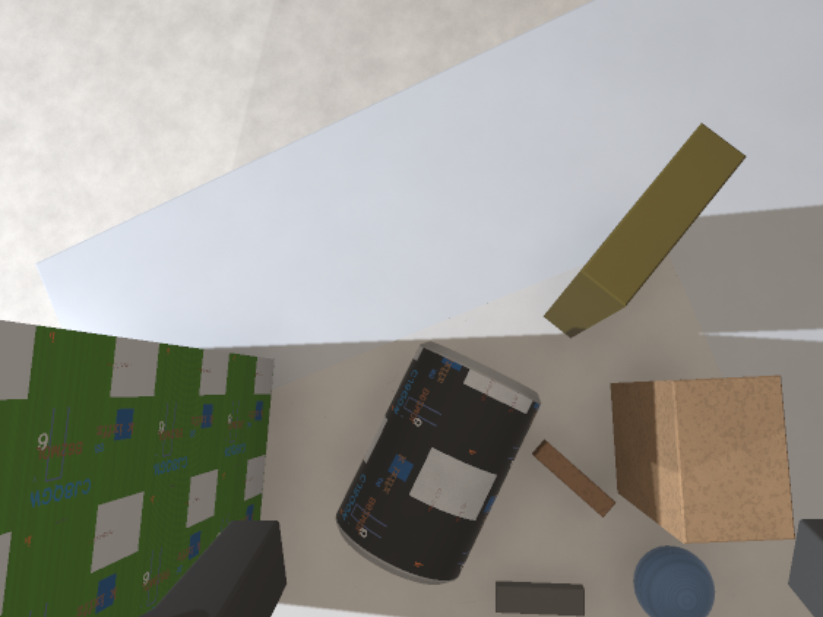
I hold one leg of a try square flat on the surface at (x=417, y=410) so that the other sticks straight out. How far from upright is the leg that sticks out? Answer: 33 deg
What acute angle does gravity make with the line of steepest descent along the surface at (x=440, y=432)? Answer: 83 deg
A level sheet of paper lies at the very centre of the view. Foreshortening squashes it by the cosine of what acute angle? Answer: 11 deg
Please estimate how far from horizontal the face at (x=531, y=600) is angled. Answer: 0 deg
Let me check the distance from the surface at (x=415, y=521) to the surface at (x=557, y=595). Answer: 11 cm
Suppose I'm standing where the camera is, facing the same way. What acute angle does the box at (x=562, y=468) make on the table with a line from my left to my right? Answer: 42 deg
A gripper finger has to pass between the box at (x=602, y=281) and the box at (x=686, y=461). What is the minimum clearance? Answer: 4 cm
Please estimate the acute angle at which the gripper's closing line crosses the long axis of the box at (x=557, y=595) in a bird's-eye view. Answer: 2 deg
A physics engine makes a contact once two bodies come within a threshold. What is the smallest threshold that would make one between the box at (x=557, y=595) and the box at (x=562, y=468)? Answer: 4 cm
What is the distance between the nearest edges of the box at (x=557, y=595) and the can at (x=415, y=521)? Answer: 3 cm
